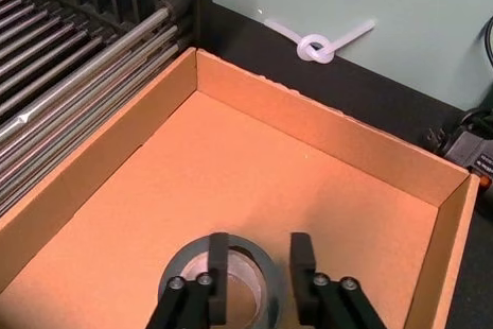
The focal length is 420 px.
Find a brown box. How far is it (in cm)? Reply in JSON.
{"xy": [217, 148], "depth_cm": 28.6}
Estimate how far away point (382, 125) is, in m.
0.307
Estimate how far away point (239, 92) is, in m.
0.297
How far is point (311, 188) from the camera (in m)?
0.269
